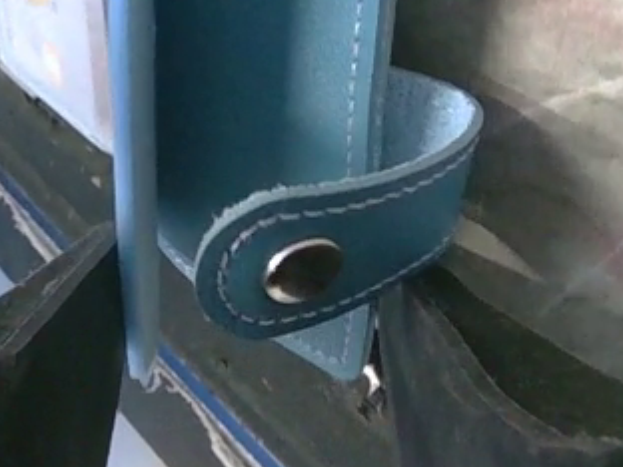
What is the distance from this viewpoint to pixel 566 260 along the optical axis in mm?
127

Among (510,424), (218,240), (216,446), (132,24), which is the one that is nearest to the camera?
(510,424)

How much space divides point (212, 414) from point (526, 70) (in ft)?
0.51

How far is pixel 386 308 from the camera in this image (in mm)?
129

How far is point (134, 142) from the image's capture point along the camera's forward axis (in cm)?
13.2

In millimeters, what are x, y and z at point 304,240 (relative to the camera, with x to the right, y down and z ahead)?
(-1, 1, 107)

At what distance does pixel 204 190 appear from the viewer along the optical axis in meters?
0.16

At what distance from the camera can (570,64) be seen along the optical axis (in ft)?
0.37

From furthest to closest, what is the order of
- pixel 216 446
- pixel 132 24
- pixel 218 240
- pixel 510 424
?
pixel 216 446, pixel 132 24, pixel 218 240, pixel 510 424

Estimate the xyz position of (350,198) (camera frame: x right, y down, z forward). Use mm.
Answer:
(5, -4, 107)

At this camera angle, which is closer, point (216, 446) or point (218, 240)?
point (218, 240)

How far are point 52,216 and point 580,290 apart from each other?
20.7 cm

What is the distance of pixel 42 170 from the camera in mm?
281

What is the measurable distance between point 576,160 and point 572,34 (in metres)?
0.02

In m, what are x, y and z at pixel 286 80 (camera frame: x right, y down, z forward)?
(-0.004, -0.024, 0.132)

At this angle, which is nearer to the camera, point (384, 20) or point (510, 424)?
point (510, 424)

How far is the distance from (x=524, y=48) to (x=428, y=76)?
1.9cm

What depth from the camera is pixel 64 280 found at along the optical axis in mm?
113

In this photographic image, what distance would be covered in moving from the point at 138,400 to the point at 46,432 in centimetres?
19.3

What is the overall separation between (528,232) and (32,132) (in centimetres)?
18.9

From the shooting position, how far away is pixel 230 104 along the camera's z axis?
145mm

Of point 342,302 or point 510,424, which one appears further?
point 342,302

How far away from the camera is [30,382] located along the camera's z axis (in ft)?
0.30
